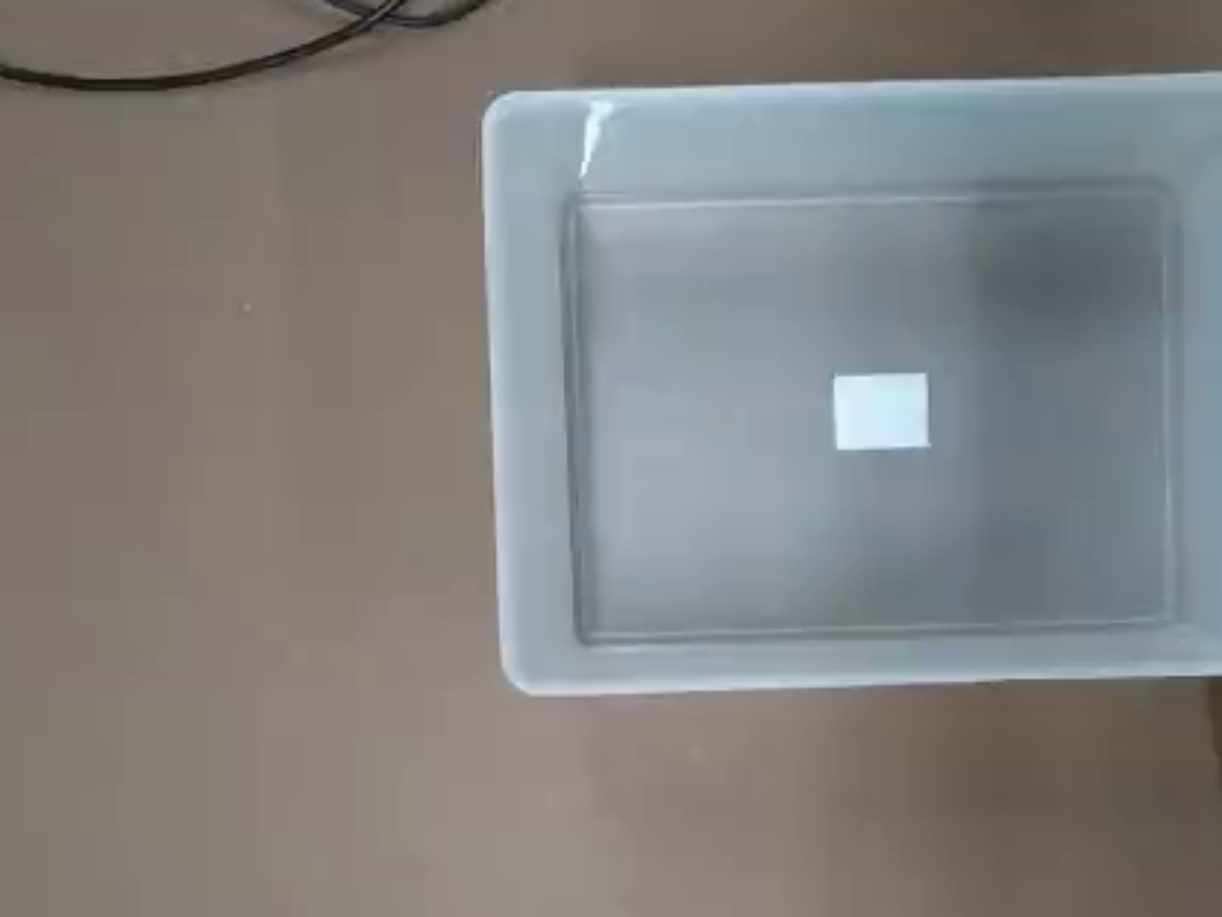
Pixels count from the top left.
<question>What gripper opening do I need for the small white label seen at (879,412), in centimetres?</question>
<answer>4.5 centimetres</answer>
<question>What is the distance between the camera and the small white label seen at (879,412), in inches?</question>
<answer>22.1 inches</answer>
